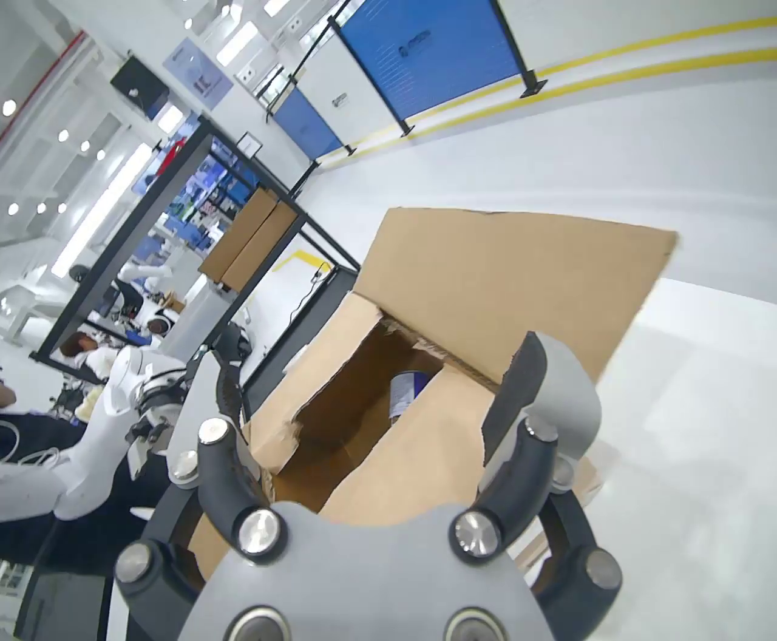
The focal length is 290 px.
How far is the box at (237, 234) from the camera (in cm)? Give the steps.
Physical size: about 31.4 cm
Endpoints: (208, 276), (270, 191)
Apparent size = sqrt((270 - 208)^2 + (276 - 191)^2) = 105 px
Depth = focal length * physical size / apparent size = 290 * 31.4 / 105 = 86.7 cm
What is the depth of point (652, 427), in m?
0.250
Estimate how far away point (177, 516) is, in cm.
7.1
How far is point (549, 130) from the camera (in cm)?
151.4
